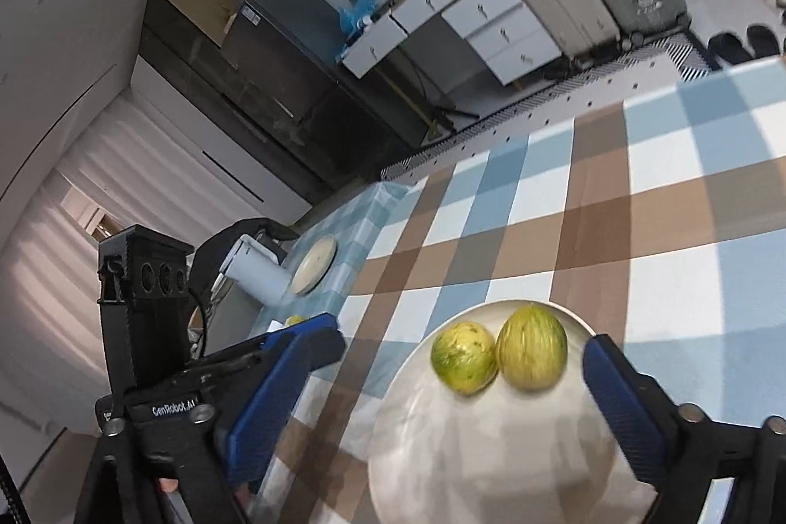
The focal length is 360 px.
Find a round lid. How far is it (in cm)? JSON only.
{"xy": [312, 272], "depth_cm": 94.5}
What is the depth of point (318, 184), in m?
2.897
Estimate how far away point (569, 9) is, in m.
1.257
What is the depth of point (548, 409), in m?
0.199
